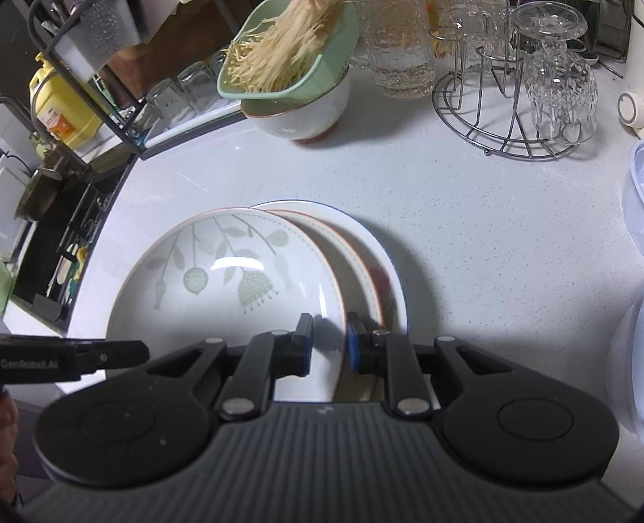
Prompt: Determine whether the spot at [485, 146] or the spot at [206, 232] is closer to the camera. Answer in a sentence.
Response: The spot at [206, 232] is closer.

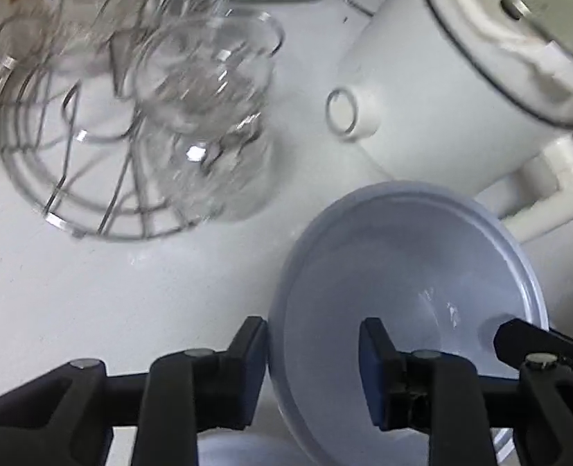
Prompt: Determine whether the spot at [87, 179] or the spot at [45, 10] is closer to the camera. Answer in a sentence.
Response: The spot at [45, 10] is closer.

